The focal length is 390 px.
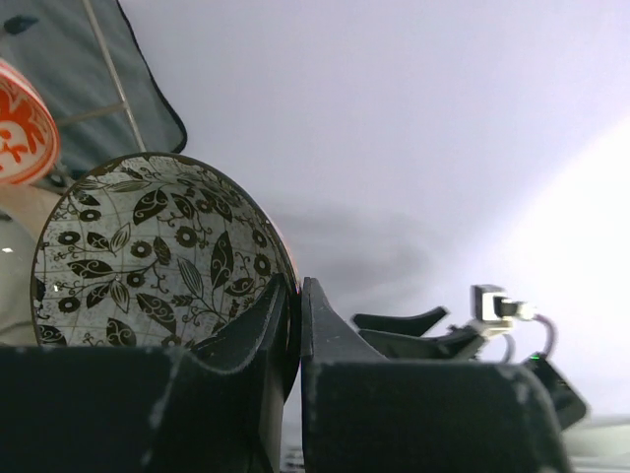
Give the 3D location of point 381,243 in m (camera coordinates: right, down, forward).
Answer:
(0.112, 0.008, 0.635)

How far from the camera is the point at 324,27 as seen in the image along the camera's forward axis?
0.513 metres

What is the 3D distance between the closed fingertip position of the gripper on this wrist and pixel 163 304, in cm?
7.3

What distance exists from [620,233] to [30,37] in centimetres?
78.8

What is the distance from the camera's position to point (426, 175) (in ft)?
1.889

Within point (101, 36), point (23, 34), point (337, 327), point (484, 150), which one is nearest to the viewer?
point (337, 327)

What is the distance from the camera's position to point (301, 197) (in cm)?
62.1

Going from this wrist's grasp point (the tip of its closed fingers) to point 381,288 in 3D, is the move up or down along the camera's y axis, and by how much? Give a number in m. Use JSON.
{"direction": "down", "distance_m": 0.068}

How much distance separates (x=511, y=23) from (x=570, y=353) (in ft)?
1.798

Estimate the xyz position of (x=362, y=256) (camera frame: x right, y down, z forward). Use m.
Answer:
(0.083, 0.030, 0.651)

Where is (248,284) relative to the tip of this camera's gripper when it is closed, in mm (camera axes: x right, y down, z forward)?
(-23, 3, 25)

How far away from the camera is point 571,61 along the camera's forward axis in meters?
0.484

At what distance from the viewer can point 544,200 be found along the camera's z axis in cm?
56.4

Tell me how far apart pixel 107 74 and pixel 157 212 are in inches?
16.21

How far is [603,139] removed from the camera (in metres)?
0.516

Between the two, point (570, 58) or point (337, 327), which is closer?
point (337, 327)

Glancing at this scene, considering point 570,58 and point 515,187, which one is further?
point 515,187

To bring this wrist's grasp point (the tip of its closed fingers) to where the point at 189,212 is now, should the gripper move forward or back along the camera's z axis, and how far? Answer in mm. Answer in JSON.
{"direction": "forward", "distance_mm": 24}

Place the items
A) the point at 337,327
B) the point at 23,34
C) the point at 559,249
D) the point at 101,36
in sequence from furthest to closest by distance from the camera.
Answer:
the point at 559,249 → the point at 101,36 → the point at 23,34 → the point at 337,327

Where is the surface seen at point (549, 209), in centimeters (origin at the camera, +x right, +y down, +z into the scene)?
(35.1, -4.4, 56.8)

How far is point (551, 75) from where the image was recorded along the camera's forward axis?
49.4cm

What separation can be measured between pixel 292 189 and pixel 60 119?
322 mm

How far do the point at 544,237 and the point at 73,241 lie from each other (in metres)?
0.625

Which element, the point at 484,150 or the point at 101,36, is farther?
the point at 484,150

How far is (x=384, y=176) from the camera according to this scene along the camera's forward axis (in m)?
0.587

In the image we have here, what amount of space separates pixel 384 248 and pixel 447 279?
11.9 cm

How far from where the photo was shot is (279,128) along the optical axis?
0.580 m
